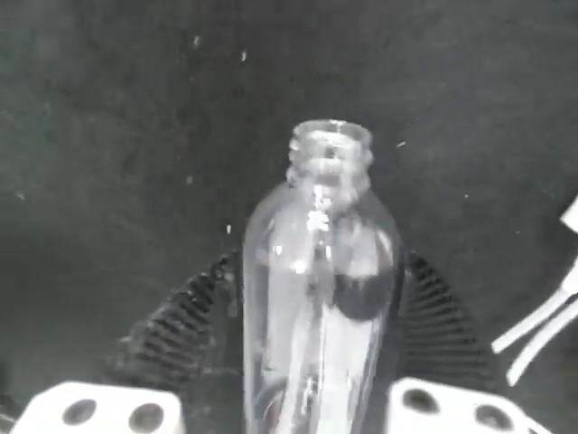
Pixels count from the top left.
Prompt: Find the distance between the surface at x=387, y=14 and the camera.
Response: Close to 100 millimetres.

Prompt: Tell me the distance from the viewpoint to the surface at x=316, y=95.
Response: Somewhere near 109 millimetres.

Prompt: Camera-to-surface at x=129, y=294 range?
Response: Approximately 144 millimetres.

